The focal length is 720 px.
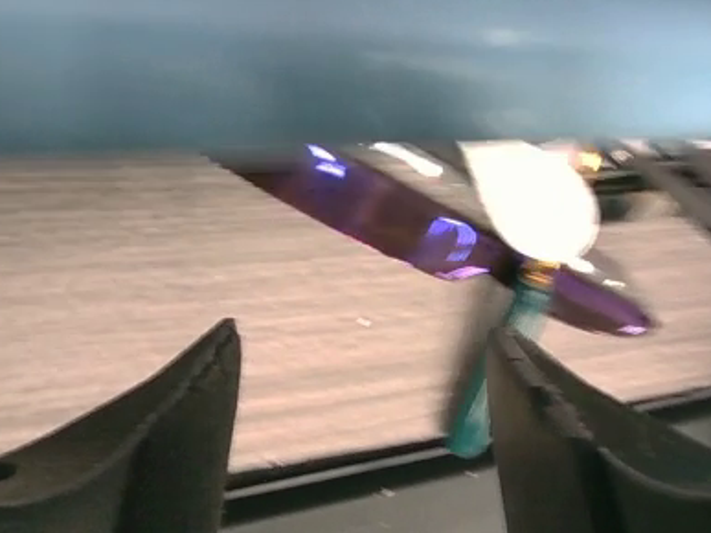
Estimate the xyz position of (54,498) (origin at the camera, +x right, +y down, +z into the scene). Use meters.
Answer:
(-0.026, 0.020, 0.064)

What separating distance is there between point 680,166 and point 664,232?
0.034 metres

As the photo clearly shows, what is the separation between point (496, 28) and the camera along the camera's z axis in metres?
0.075

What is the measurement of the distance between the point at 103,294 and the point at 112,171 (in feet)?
0.113

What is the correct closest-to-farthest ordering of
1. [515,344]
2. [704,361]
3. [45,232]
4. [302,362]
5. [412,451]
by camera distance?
1. [515,344]
2. [45,232]
3. [302,362]
4. [412,451]
5. [704,361]

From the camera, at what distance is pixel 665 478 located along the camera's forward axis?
69 mm

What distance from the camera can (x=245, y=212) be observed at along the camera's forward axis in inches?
7.24

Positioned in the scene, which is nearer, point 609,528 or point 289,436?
point 609,528

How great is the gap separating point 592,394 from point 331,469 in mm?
169

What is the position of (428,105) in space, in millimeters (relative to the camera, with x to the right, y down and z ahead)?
(8, -17, 75)

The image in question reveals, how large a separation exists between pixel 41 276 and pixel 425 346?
0.119 meters

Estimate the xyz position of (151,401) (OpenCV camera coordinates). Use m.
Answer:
(-0.029, 0.019, 0.103)

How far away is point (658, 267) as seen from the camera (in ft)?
0.852

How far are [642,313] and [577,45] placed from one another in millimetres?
208

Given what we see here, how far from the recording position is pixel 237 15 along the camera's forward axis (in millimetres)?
65

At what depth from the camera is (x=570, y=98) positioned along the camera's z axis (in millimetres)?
81

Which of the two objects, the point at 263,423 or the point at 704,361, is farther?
the point at 704,361

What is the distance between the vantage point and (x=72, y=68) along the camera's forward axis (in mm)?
61

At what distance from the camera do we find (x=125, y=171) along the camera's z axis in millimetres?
166

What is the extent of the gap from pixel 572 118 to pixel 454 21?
0.064 ft

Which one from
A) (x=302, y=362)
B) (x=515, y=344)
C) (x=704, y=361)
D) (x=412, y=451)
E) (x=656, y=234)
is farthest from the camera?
(x=704, y=361)

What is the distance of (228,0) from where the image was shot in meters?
0.065

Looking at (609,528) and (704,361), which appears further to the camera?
(704,361)
